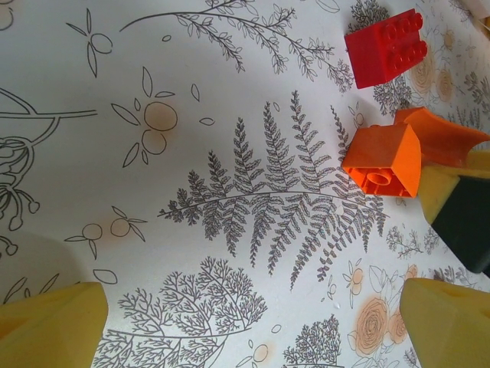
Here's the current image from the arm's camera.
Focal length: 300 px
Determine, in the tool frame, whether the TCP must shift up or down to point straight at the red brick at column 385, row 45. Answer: Up
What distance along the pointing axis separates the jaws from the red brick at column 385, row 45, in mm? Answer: Approx. 111mm
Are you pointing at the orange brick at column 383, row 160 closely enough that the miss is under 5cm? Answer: No
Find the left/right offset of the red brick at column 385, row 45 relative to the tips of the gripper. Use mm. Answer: 74mm right
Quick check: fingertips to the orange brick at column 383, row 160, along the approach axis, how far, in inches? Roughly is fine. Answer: Approx. 3in
